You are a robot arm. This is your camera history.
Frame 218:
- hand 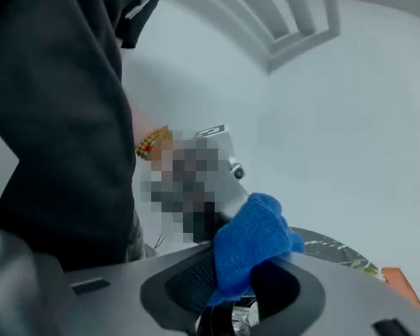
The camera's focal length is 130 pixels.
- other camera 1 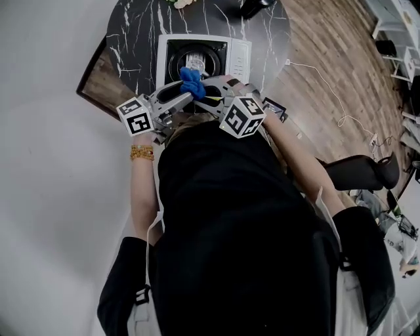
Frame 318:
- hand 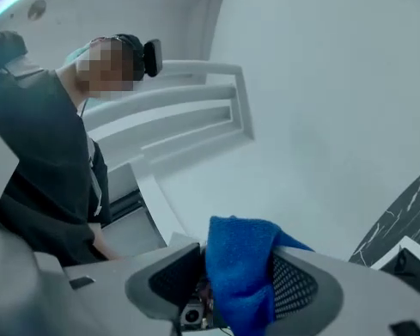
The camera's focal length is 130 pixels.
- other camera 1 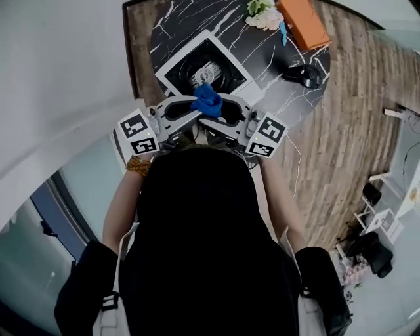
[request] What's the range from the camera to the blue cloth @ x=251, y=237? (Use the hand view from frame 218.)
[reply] approx. 77 mm
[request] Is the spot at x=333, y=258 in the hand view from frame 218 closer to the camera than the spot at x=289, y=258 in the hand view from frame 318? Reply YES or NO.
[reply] NO
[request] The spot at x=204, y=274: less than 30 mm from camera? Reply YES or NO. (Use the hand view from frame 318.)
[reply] NO
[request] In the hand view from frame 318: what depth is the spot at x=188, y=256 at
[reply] approx. 71 mm
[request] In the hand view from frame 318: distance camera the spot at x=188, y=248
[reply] approx. 77 mm
